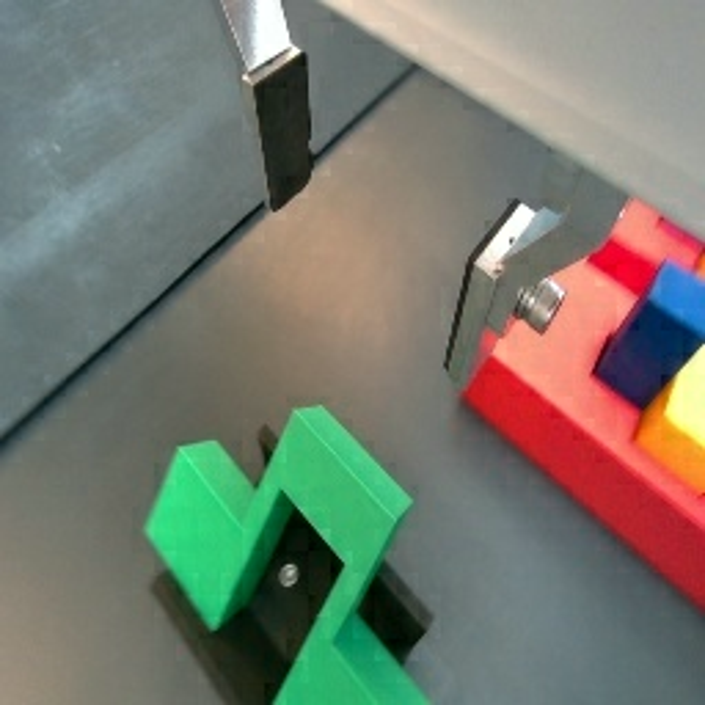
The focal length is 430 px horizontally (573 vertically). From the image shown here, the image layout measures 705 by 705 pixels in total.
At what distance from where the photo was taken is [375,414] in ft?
1.018

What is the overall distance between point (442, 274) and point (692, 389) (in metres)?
0.186

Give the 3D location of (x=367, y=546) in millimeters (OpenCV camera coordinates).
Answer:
(10, 64, 188)

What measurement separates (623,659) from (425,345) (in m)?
0.192

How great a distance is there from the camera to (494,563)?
0.268m

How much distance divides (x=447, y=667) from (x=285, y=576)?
0.101m

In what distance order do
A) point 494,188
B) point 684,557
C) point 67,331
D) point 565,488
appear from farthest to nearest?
point 494,188
point 67,331
point 565,488
point 684,557

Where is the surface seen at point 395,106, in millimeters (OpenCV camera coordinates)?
(56, -203, 471)

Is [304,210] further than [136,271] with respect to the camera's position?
Yes

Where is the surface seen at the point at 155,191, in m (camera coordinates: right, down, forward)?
(-0.151, -0.096, 0.341)

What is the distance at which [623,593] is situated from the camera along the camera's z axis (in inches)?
10.33

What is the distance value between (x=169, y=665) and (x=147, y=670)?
1.2cm

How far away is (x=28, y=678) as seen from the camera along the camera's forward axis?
0.771ft

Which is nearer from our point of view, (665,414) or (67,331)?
(665,414)

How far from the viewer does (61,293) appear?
1.004 feet

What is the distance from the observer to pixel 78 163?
12.30 inches

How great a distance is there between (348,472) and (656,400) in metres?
0.184

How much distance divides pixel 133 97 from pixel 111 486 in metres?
0.222

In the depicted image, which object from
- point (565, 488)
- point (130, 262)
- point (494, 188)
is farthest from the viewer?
point (494, 188)

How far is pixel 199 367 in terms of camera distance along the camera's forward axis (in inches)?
12.70

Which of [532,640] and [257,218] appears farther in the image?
[257,218]

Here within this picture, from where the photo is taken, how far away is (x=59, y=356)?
1.000ft

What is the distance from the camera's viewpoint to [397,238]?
38.6 cm
